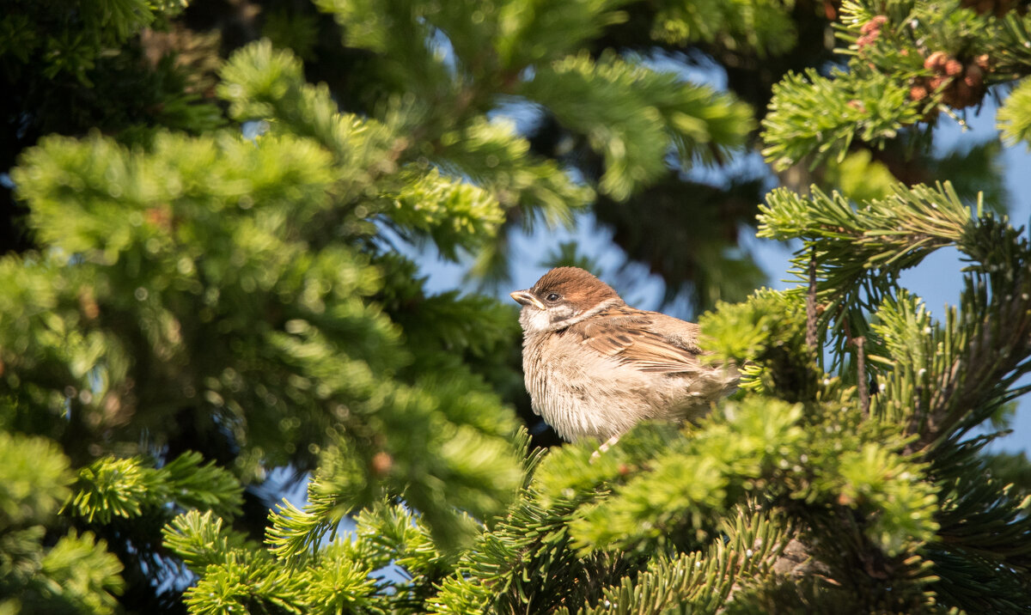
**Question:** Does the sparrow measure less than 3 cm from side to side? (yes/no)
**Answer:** no

